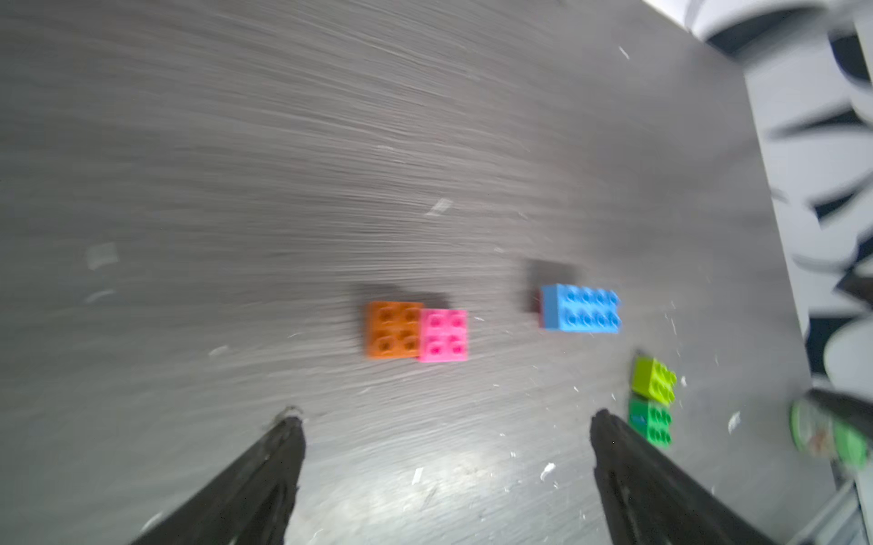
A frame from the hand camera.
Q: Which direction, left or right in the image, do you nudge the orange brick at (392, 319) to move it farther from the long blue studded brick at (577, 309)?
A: left
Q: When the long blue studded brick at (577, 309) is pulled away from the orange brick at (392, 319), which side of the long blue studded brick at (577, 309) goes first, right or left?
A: right
